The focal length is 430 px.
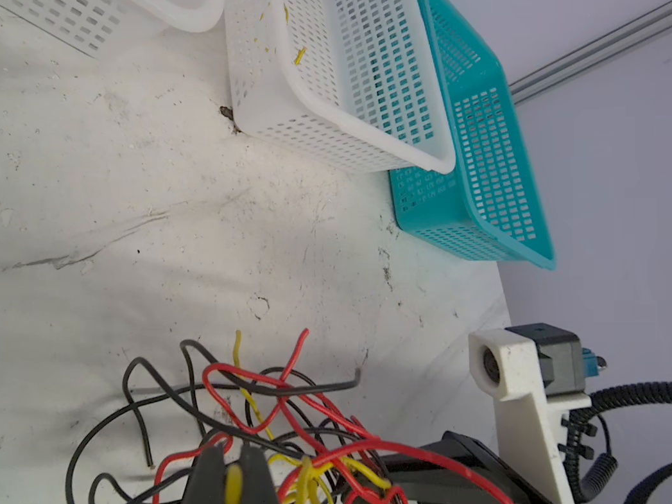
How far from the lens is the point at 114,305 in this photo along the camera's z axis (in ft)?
0.863

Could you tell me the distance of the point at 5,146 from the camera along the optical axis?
22.9 centimetres

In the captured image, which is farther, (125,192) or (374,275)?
(374,275)

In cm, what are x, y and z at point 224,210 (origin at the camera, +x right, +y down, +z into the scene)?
(-9.7, -3.4, 36.1)

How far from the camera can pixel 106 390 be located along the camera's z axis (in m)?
0.247

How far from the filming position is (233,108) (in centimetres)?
40.2

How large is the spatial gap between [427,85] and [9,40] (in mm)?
422

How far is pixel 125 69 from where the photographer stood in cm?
31.4

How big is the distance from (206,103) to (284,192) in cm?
11.1

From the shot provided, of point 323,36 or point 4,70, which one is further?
point 323,36

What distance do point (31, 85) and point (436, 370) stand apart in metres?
0.508

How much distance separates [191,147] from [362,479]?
0.849 feet

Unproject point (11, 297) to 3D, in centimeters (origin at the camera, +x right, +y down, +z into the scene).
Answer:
(-18.4, 2.5, 21.4)

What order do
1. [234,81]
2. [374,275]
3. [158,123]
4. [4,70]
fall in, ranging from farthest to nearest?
1. [374,275]
2. [234,81]
3. [158,123]
4. [4,70]

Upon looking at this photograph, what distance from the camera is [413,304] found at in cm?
56.9

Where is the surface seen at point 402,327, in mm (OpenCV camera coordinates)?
(69, 79, 534)

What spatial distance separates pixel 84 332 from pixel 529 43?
84.2 centimetres

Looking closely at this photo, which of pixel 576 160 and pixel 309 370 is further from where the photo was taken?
pixel 576 160

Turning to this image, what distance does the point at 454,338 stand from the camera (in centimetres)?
62.5

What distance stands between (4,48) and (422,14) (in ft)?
1.632

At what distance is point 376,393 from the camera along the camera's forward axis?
0.462 m

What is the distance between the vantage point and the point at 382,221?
0.566m

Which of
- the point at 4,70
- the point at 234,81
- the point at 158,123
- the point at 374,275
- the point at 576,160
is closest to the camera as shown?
the point at 4,70
